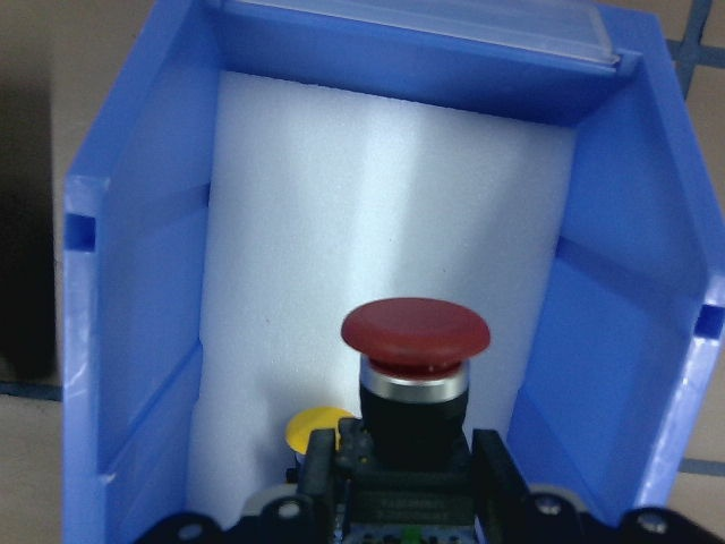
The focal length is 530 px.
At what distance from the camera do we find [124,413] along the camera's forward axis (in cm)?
18.9

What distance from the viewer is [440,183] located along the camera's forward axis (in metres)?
0.26

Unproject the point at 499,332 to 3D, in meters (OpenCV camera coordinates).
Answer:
(0.070, 0.032, 0.276)

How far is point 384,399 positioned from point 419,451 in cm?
1.6

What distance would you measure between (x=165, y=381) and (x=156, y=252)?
64 millimetres

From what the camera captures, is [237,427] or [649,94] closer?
[649,94]

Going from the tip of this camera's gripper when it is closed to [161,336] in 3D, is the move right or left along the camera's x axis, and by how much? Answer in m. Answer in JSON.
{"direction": "left", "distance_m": 0.096}

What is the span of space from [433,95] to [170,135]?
0.12 m

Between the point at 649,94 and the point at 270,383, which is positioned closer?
the point at 649,94

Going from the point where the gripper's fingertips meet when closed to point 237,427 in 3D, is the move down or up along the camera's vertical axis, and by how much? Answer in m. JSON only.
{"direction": "down", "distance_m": 0.027}

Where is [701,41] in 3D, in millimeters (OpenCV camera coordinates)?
(174, -119, 271)

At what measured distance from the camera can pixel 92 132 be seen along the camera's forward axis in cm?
15.9

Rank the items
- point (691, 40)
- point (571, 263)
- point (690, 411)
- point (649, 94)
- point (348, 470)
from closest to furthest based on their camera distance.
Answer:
point (348, 470) < point (690, 411) < point (649, 94) < point (571, 263) < point (691, 40)

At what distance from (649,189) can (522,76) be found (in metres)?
0.07

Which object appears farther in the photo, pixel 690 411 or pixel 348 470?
pixel 690 411

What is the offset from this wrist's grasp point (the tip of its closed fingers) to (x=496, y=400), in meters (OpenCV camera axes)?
(0.060, 0.012, 0.126)

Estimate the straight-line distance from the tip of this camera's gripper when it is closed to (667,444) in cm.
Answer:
8.8

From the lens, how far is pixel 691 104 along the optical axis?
278 millimetres

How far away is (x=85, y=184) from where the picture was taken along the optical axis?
0.15 meters

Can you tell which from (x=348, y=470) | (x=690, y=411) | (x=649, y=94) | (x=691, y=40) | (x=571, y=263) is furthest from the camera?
(x=691, y=40)

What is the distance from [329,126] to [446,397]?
6.20 inches

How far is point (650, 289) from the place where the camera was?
18.6 centimetres

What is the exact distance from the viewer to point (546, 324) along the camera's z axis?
266 millimetres

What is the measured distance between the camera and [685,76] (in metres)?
0.28

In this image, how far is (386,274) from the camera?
0.27 metres

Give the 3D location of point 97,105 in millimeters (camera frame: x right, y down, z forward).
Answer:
(-139, -87, 274)

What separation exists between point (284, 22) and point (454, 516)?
18.4 centimetres
